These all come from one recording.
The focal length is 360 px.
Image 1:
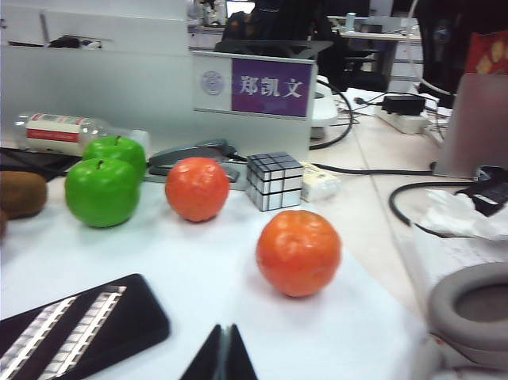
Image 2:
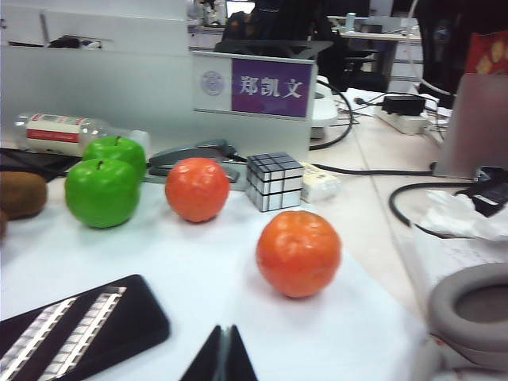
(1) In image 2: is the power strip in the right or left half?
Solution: right
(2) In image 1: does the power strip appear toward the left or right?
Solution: right
